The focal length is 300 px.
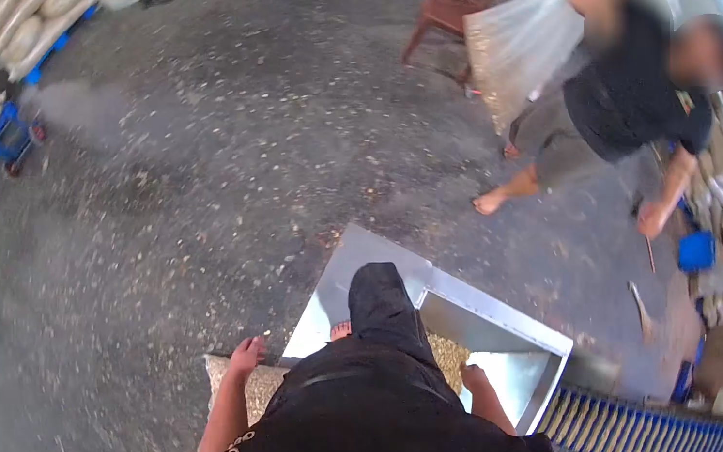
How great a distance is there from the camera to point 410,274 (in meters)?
1.417

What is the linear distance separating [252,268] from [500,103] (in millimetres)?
1296

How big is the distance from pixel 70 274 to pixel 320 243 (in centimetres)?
144.0

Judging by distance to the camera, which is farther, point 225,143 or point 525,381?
point 525,381

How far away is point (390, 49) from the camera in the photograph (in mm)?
1578

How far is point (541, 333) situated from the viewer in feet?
4.828

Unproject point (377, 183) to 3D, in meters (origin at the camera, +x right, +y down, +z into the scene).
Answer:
(0.078, -0.207, 1.465)

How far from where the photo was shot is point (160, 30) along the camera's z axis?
1.335 metres

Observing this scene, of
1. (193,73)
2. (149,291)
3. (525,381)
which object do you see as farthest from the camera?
(525,381)

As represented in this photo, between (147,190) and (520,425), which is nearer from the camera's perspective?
(147,190)

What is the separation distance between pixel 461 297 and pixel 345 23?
68.21 inches

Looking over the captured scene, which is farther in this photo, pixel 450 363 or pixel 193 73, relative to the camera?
pixel 450 363

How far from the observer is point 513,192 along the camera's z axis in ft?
4.379

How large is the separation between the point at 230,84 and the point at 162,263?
1.034m

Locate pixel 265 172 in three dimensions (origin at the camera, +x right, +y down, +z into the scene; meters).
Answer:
(-0.462, -0.261, 1.381)

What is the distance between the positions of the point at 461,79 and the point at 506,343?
63.22 inches

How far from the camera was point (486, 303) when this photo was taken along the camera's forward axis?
4.737 feet

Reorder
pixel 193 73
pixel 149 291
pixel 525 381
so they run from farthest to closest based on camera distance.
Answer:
pixel 525 381 > pixel 193 73 > pixel 149 291

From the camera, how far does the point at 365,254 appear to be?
4.578 ft

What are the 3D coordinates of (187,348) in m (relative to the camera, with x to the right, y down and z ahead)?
(-0.807, 0.576, 1.144)

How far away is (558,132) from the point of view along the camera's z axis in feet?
3.180

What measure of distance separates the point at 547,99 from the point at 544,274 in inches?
42.14

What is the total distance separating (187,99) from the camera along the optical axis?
1.346 meters
